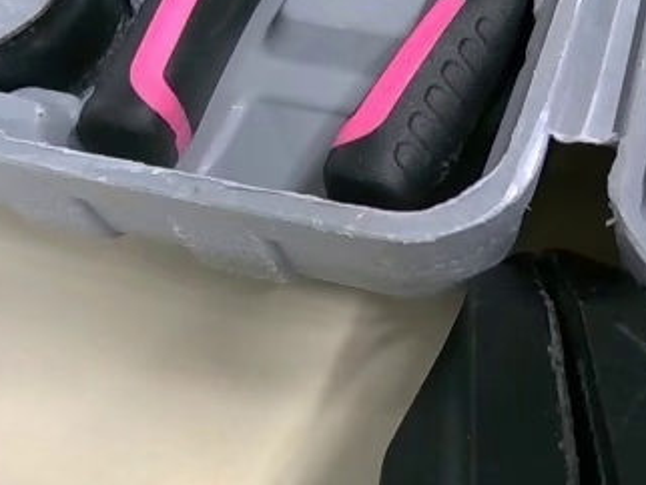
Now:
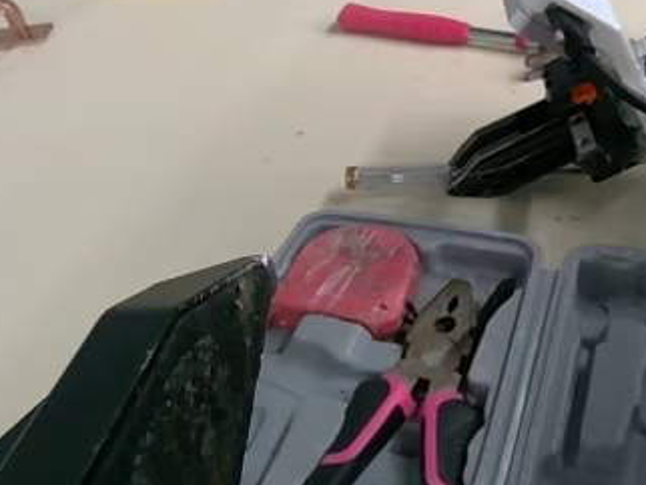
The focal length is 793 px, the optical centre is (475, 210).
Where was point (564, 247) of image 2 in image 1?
out of view
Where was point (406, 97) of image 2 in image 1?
out of view
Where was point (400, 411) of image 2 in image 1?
out of view
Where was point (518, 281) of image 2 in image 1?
out of view
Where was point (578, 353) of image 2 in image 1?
out of view
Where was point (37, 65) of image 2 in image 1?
out of view
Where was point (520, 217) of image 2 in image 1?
out of view
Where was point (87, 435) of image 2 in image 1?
on the gripper
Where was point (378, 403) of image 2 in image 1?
out of view
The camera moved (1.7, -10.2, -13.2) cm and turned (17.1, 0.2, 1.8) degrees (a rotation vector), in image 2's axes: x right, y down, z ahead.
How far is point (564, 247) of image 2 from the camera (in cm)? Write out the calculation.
In image 1: out of view, so can't triangulate
Depth by eye ≈ 36.7 cm
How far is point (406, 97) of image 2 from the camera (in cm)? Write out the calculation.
In image 1: out of view, so can't triangulate
Depth by eye ≈ 47.4 cm
